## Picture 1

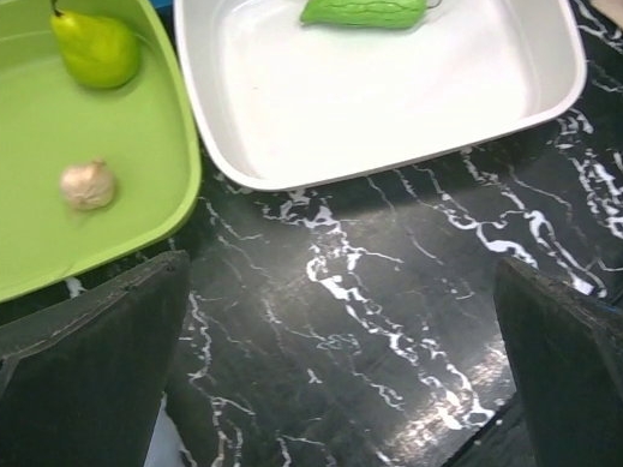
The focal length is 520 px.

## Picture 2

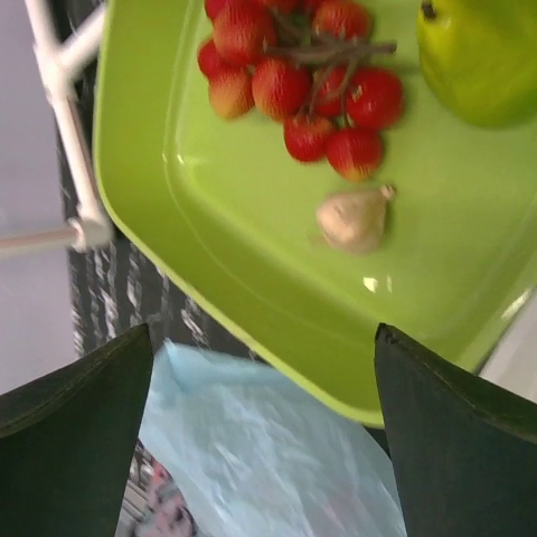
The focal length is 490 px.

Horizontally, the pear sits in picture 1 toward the left.
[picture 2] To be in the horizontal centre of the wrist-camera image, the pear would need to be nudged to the left.
